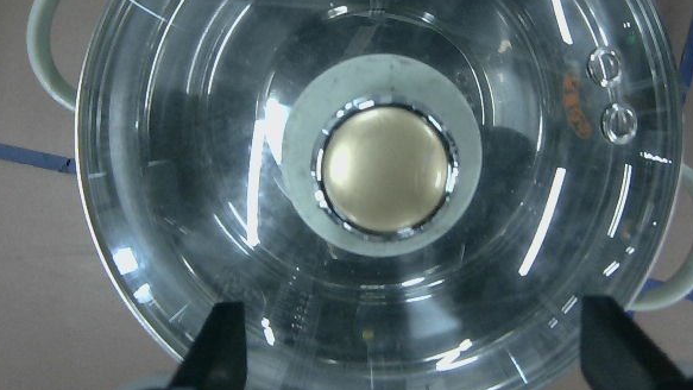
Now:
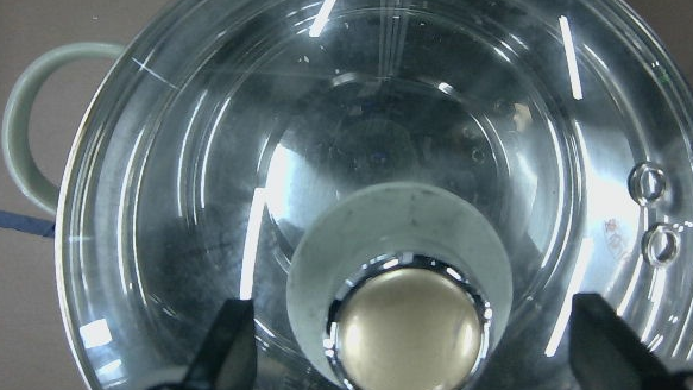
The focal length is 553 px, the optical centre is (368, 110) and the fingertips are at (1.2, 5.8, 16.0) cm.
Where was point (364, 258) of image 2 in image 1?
[347, 101]
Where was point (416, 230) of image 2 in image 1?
[394, 92]
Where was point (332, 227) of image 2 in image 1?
[320, 93]
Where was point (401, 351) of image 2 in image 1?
[378, 177]
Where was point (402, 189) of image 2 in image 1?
[382, 59]
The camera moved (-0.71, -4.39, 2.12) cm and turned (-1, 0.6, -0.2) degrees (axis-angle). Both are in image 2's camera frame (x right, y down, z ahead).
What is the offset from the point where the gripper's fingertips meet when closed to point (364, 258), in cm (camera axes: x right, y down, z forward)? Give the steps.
Same point in image 1: (347, 101)
Lens distortion: small
Without the rotation = (347, 101) rotated by (1, -0.6, 0.2) degrees = (341, 91)
Parallax in y = 91 - 258 = -167 px
Pixels from centre = 91 - 110 = -19 px
Depth = (focal length * move down - pixels from centre * move ahead) / parallax = (553 * (-4.39) - (-19) * 2.12) / (-167) = (-2427.67 - (-40.28)) / (-167) = -2387.39 / (-167) = 14.3 cm
Right of the camera = (x - centre x) * depth / focal length = (364 - 368) * 14.3 / 553 = -0.1 cm
Down from the camera = (y - centre y) * depth / focal length = (258 - 110) * 14.3 / 553 = 3.8 cm
Offset = (right, down, depth) - fingertips = (-0.1, 3.8, 14.3) - (1.2, 5.8, 16.0) = (-1.3, -2.0, -1.7) cm
Between the fingers? no
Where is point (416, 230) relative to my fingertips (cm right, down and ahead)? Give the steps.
Same point in image 1: (394, 92)
Lens distortion: small
Without the rotation = (394, 92) rotated by (1, -0.6, 0.2) degrees = (388, 82)
Parallax in y = 82 - 230 = -148 px
Pixels from centre = 82 - 110 = -28 px
Depth = (focal length * move down - pixels from centre * move ahead) / parallax = (553 * (-4.39) - (-28) * 2.12) / (-148) = (-2427.67 - (-59.36)) / (-148) = -2368.31 / (-148) = 16.0 cm
Right of the camera = (x - centre x) * depth / focal length = (416 - 368) * 16.0 / 553 = 1.4 cm
Down from the camera = (y - centre y) * depth / focal length = (230 - 110) * 16.0 / 553 = 3.5 cm
Offset = (right, down, depth) - fingertips = (1.4, 3.5, 16.0) - (1.2, 5.8, 16.0) = (0.2, -2.3, 0.0) cm
Between the fingers? no
